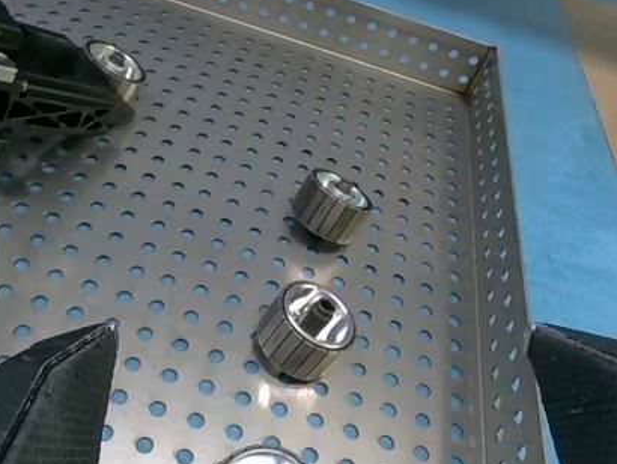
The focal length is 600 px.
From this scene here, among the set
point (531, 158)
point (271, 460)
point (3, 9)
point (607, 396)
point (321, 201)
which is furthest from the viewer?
point (531, 158)

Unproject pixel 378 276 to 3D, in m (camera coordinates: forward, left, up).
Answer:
(0.301, -0.035, -0.023)

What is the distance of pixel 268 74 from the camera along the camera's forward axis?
0.399 meters

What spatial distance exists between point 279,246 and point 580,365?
21.4 centimetres

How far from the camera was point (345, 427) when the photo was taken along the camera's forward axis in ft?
0.778

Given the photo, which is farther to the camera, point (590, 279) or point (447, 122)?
point (447, 122)

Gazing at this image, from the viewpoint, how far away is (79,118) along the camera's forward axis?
27.9 cm

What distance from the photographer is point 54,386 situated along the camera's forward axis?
0.072m

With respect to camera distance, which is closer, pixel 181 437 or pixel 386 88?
pixel 181 437

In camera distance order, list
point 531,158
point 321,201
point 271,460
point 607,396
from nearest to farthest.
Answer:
point 607,396 → point 271,460 → point 321,201 → point 531,158

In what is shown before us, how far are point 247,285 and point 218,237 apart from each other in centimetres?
3.1

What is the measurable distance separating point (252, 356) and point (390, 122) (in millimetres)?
216

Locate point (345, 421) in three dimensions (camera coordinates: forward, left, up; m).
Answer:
(0.238, -0.015, -0.077)

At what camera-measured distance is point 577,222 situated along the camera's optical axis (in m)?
0.387

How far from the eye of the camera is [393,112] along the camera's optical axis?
0.415 meters

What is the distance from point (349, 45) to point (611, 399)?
0.393 m

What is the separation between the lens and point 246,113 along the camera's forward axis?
14.25 inches

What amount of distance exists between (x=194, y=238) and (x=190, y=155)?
0.203 feet

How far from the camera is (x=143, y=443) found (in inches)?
8.11

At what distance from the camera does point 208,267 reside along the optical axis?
27.3 centimetres

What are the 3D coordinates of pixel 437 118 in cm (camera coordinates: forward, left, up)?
(42.4, -8.8, 7.8)

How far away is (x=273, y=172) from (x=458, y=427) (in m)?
0.164

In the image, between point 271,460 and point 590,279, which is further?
point 590,279
